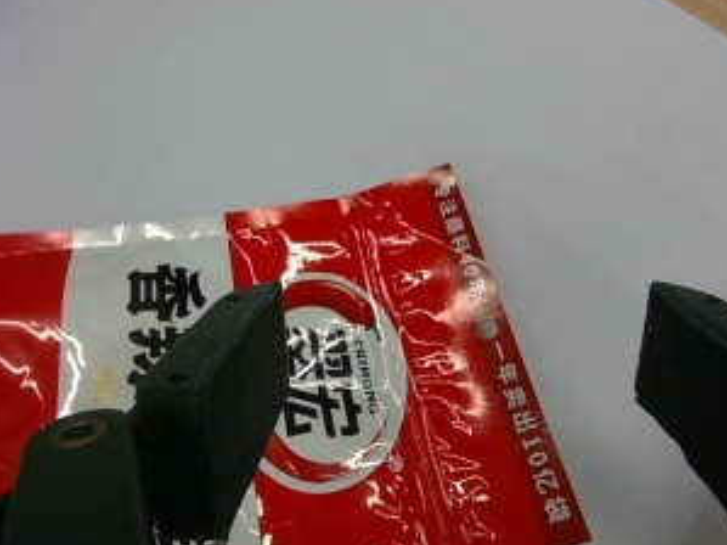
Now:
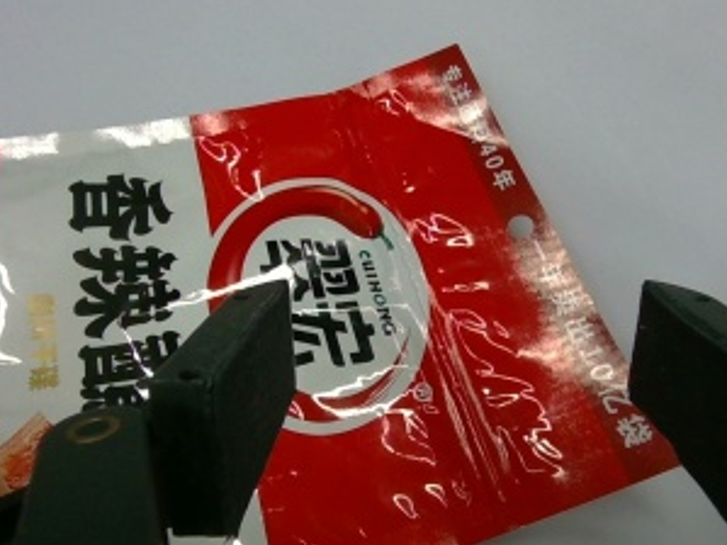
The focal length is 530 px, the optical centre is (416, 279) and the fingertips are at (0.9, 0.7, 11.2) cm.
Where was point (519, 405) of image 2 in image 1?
[469, 480]
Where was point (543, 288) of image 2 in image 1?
[499, 384]
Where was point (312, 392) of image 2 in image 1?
[307, 456]
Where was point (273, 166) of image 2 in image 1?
[290, 261]
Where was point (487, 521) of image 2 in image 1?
out of view
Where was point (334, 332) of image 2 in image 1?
[329, 408]
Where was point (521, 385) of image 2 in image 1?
[472, 464]
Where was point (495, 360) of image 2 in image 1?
[455, 441]
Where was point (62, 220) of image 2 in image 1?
[121, 304]
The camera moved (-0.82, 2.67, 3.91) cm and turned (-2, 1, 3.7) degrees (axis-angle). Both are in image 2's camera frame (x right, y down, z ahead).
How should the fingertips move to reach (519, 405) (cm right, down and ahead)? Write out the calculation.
In image 1: (469, 480)
Lens distortion: small
Without the rotation = (469, 480) rotated by (2, -1, -3.7) degrees = (471, 455)
Disparity in y = 455 − 405 = 50 px
Pixels from centre = 455 − 279 = 176 px
Depth = (focal length × move down − pixels from centre × move ahead) ÷ disparity = (530 × 2.67 − 176 × 3.91) ÷ 50 = (1415.1 − 688.16) ÷ 50 = 726.94 ÷ 50 = 14.5 cm
Right of the camera = (x − centre x) × depth ÷ focal length = (519 − 416) × 14.5 ÷ 530 = 2.8 cm
Down from the camera = (y − centre y) × depth ÷ focal length = (405 − 279) × 14.5 ÷ 530 = 3.4 cm
Offset = (right, down, depth) − fingertips = (2.8, 3.4, 14.5) − (0.9, 0.7, 11.2) = (1.9, 2.7, 3.3) cm
Is that point where the fingertips would close? no
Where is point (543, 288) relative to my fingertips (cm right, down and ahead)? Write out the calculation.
In image 1: (499, 384)
Lens distortion: small
Without the rotation = (499, 384) rotated by (2, -1, -3.7) degrees = (495, 359)
Disparity in y = 359 − 288 = 71 px
Pixels from centre = 359 − 279 = 80 px
Depth = (focal length × move down − pixels from centre × move ahead) ÷ disparity = (530 × 2.67 − 80 × 3.91) ÷ 71 = (1415.1 − 312.8) ÷ 71 = 1102.3 ÷ 71 = 15.5 cm
Right of the camera = (x − centre x) × depth ÷ focal length = (543 − 416) × 15.5 ÷ 530 = 3.7 cm
Down from the camera = (y − centre y) × depth ÷ focal length = (288 − 279) × 15.5 ÷ 530 = 0.3 cm
Offset = (right, down, depth) − fingertips = (3.7, 0.3, 15.5) − (0.9, 0.7, 11.2) = (2.8, -0.4, 4.3) cm
Is that point where the fingertips would close? no
